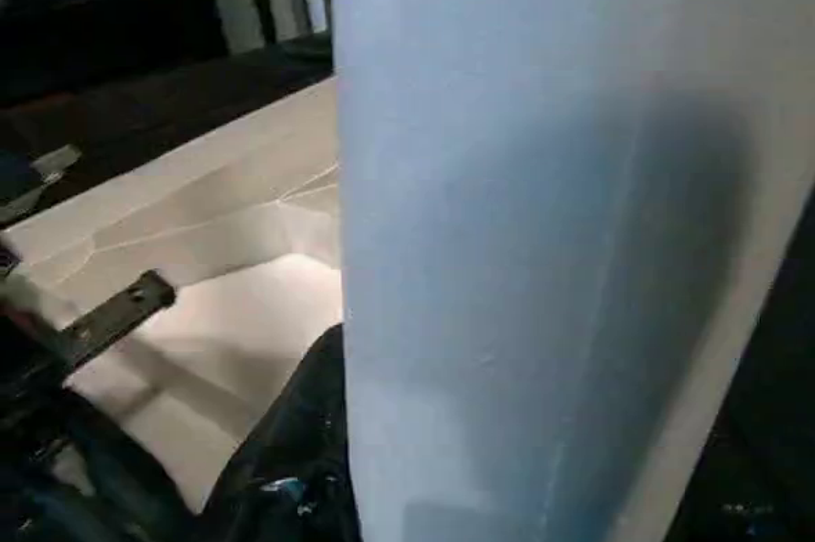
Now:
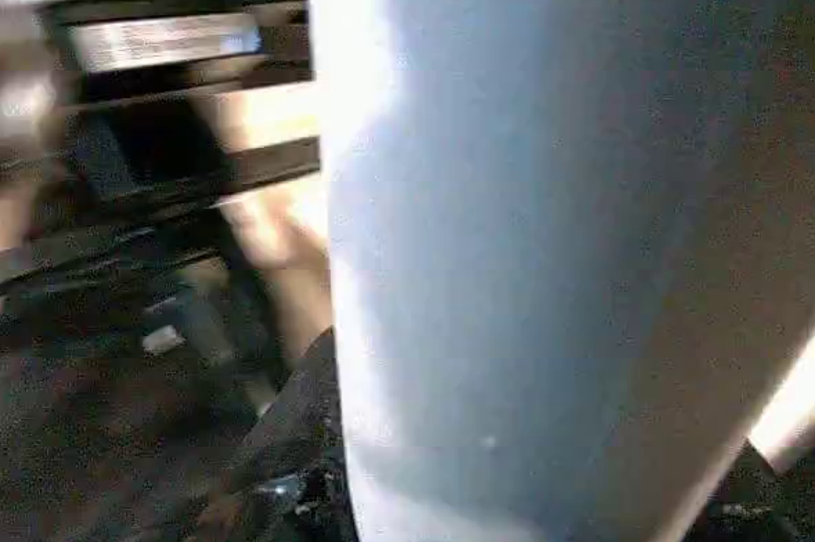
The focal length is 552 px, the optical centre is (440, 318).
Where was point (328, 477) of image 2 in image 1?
on the gripper
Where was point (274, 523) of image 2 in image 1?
on the gripper
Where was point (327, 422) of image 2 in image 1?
on the gripper
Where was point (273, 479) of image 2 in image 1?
on the gripper
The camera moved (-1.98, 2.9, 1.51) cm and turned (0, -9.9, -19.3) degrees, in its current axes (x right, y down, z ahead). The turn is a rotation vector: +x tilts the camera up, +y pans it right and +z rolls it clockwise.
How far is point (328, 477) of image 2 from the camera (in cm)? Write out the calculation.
Same point in image 1: it moves with the camera, so can't triangulate
Depth by eye ≈ 7.1 cm
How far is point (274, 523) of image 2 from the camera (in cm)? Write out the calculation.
Same point in image 1: it moves with the camera, so can't triangulate
Depth by eye ≈ 6.5 cm
